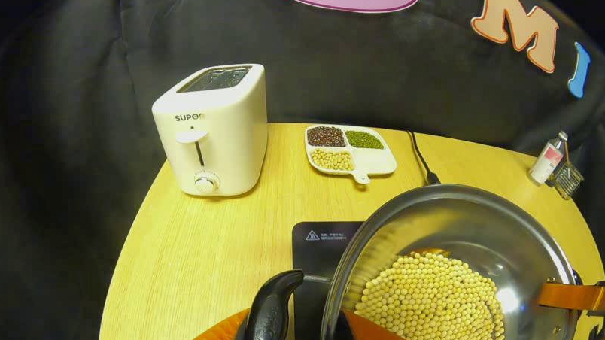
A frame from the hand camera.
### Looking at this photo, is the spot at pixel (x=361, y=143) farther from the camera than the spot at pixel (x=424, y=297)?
Yes

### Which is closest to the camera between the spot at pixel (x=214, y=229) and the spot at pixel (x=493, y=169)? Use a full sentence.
In the comparison between the spot at pixel (x=214, y=229) and the spot at pixel (x=493, y=169), the closer to the camera is the spot at pixel (x=214, y=229).

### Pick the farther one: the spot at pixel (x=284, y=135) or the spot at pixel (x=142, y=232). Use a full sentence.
Between the spot at pixel (x=284, y=135) and the spot at pixel (x=142, y=232), the one lying at greater depth is the spot at pixel (x=284, y=135).

